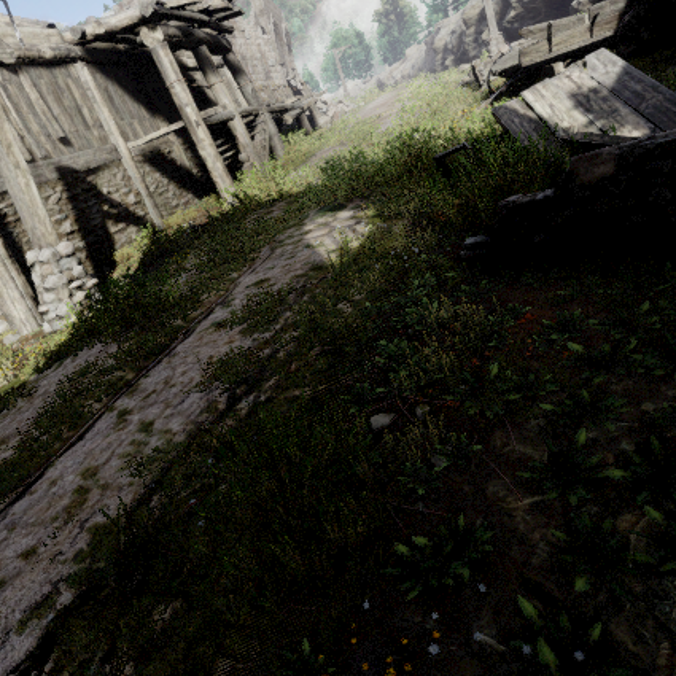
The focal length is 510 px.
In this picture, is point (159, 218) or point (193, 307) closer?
point (193, 307)

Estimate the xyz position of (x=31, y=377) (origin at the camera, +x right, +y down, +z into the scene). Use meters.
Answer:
(-3.72, 0.47, 5.87)

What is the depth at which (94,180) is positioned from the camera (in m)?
10.6

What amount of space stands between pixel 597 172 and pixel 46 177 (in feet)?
31.5

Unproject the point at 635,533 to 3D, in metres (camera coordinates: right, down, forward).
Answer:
(1.11, 0.72, 2.20)

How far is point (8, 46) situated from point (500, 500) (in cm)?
1188

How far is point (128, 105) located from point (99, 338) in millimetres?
9294

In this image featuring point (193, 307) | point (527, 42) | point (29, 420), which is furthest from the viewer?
point (527, 42)

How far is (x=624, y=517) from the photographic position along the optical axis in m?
2.34

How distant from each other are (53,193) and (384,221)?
22.9 ft

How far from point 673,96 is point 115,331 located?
6833mm

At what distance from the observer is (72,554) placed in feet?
9.49

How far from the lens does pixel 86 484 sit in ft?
11.4

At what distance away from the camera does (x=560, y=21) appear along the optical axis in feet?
33.7

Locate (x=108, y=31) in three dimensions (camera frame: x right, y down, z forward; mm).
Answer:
(-5354, -7187, 10597)

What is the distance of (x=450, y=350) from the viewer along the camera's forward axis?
3677 millimetres

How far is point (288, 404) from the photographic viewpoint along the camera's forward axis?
3.66m

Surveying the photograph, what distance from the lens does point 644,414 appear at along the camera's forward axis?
2763mm

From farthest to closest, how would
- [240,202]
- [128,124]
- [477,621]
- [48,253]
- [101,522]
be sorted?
[128,124] → [240,202] → [48,253] → [101,522] → [477,621]

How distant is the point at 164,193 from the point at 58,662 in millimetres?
12481

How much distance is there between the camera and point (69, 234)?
954 cm

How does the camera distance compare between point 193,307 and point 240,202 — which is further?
point 240,202

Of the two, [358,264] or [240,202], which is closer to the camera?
[358,264]
